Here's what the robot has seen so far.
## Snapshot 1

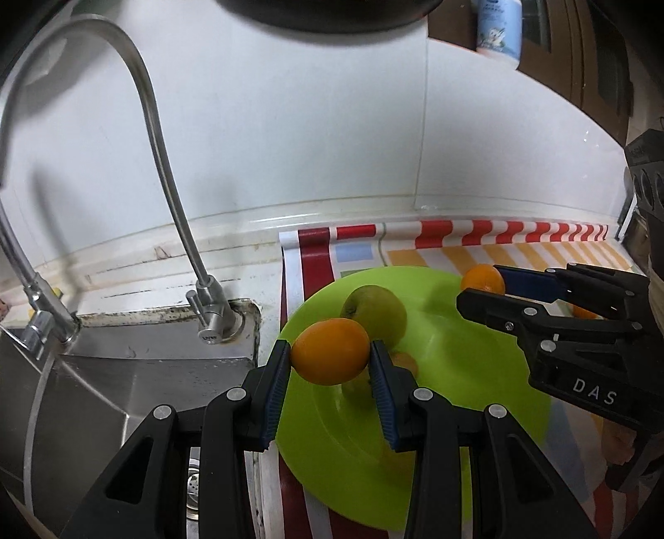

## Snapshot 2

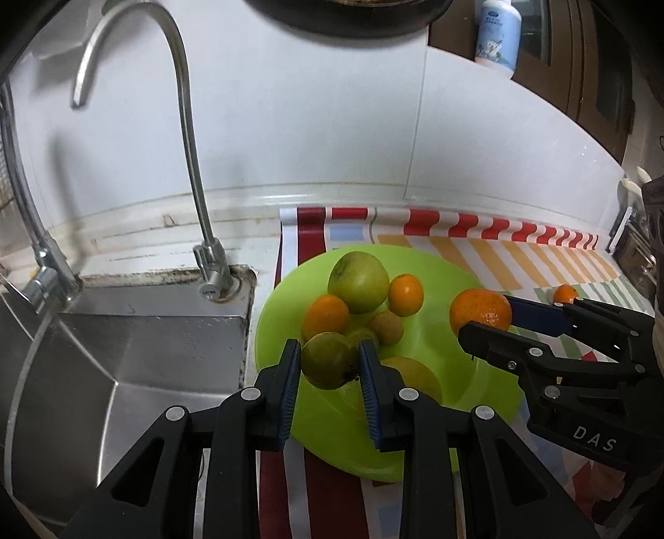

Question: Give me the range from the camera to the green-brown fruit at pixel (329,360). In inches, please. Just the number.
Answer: 4.3

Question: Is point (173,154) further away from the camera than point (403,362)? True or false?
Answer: True.

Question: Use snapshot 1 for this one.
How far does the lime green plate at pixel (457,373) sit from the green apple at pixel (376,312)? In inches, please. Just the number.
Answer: 3.4

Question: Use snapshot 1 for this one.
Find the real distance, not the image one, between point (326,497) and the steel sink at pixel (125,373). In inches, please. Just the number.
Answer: 9.2

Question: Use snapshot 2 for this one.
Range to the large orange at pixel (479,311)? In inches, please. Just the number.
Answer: 4.9

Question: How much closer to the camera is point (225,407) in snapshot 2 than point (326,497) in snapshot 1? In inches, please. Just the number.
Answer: 1.3

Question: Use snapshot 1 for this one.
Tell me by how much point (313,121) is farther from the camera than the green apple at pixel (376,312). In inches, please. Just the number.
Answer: 1.5

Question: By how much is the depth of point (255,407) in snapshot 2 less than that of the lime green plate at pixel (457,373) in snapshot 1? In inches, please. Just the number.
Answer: 4.0

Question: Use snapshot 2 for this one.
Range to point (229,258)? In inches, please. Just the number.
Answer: 11.0

